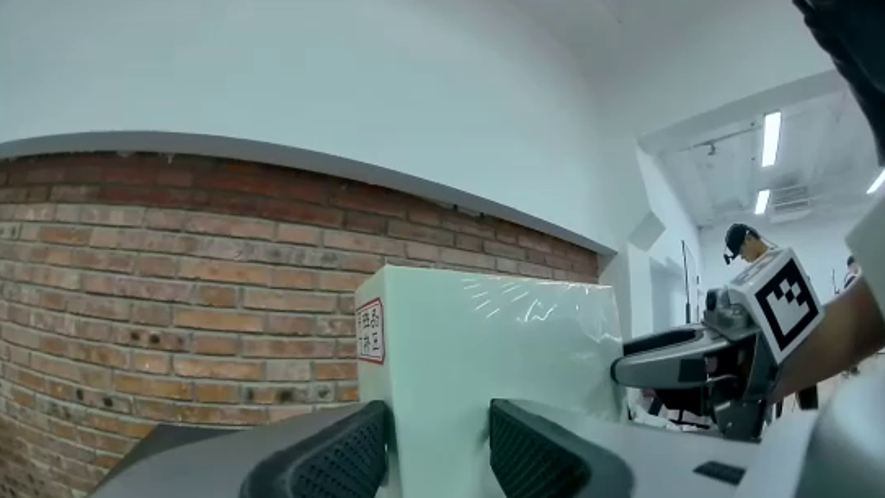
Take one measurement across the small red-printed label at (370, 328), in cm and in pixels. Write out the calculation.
Actual size ≈ 3.0 cm
Edges: (370, 301), (370, 361)
Size in the image = 361 − 301 = 60 px
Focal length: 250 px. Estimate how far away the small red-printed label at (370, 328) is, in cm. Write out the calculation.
Depth = focal length × actual size / size in the image = 250 × 3.0 / 60 = 12.5 cm
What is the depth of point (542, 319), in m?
0.14
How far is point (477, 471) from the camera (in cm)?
10.6
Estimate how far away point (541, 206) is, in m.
0.88
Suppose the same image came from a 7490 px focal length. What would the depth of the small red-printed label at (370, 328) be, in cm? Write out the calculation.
Depth = focal length × actual size / size in the image = 7490 × 3.0 / 60 = 374.5 cm
